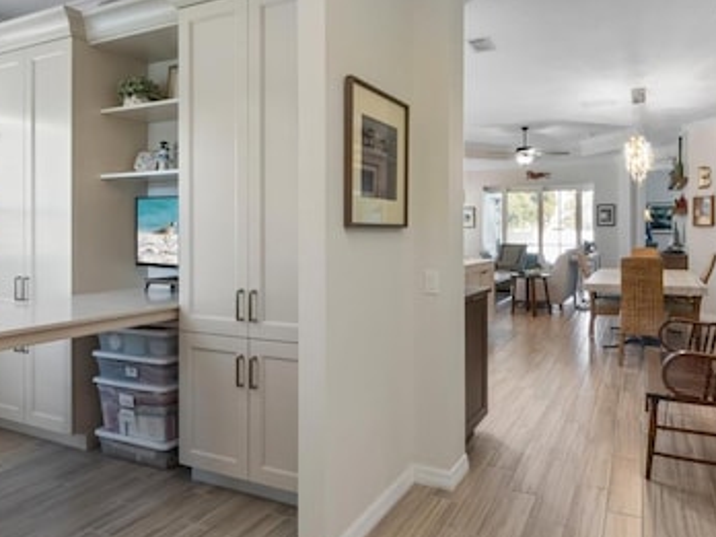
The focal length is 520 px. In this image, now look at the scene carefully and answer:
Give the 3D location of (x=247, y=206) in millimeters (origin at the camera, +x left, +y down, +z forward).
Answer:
(494, -305, 2539)

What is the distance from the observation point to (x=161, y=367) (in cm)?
292

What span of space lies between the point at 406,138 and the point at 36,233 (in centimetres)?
241

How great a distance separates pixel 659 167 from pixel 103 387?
9.92 metres

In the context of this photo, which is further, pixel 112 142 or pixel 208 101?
pixel 112 142

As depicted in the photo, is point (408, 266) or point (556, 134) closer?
point (408, 266)

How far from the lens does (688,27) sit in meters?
3.54

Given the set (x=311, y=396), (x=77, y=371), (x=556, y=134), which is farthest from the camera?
(x=556, y=134)

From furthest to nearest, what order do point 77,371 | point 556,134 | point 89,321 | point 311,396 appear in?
point 556,134 → point 77,371 → point 89,321 → point 311,396

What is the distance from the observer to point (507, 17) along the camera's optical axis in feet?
11.8

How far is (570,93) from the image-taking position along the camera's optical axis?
546 centimetres

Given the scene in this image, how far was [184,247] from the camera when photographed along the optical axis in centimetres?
277

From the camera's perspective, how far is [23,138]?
11.3 feet

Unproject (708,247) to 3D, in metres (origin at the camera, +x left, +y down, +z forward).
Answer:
(-4.25, -0.25, 5.72)

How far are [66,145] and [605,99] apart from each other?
5357mm

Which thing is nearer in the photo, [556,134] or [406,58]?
[406,58]

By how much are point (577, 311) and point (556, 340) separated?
2205mm

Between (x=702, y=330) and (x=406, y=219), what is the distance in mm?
2889

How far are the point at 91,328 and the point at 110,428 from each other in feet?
3.14

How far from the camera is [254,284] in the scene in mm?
2547

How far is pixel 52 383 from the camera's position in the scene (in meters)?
3.42

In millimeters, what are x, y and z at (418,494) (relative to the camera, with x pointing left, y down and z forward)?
(-317, 1076, 2565)

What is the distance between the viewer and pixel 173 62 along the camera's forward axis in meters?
3.53
